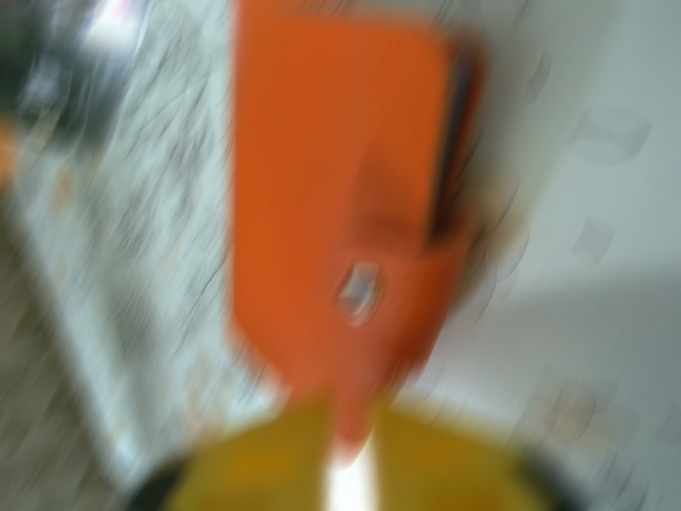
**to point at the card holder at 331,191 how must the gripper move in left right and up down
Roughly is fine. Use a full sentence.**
You point straight at the card holder at 331,191 after moving 0.00 m to the left and 0.05 m up.

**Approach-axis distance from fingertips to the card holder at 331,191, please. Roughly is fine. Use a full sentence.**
In the gripper's forward direction, the gap from the tips to the card holder at 331,191 measures 0.02 m.

